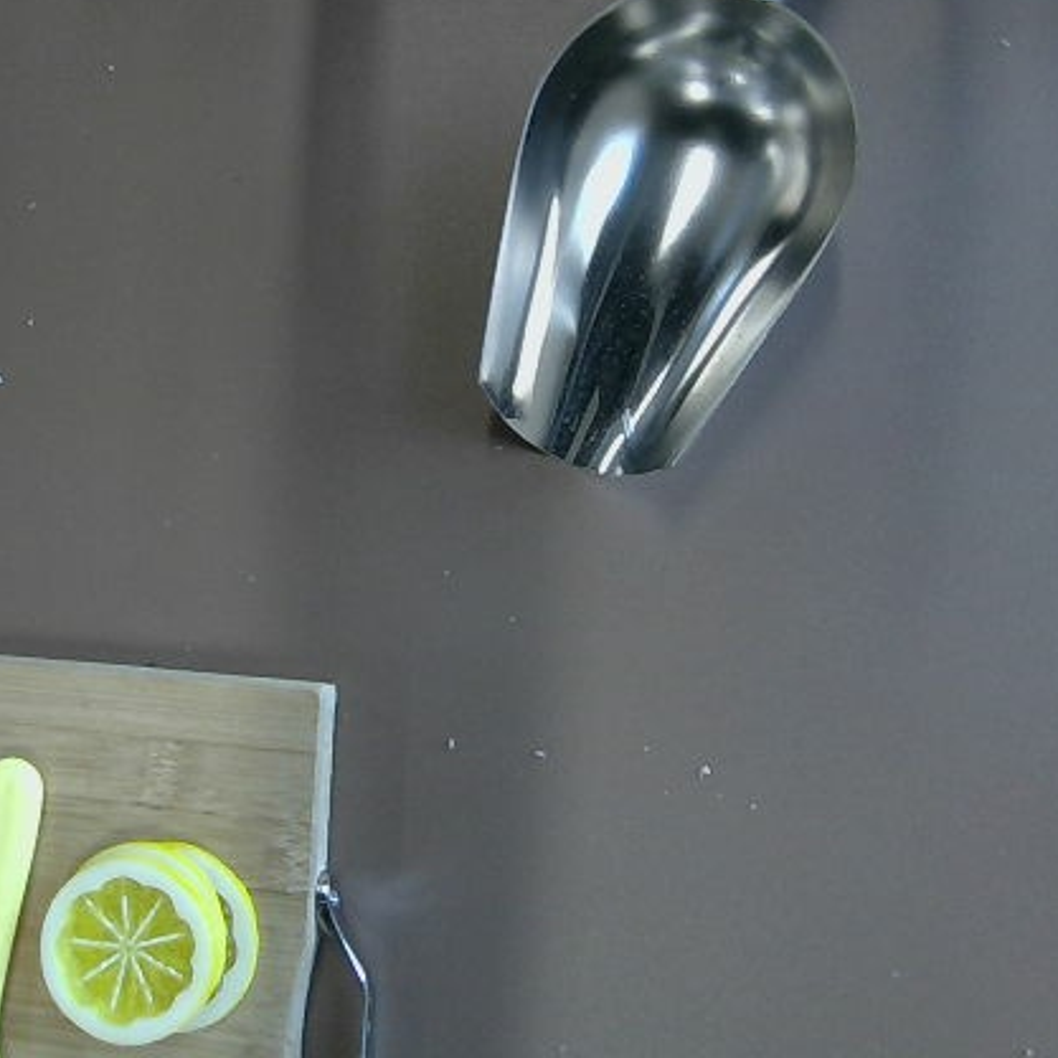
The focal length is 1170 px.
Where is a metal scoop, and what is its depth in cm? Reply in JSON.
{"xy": [681, 183], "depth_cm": 35.9}
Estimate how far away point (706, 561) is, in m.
0.38
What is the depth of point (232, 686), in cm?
38.3
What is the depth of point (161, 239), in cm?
41.5
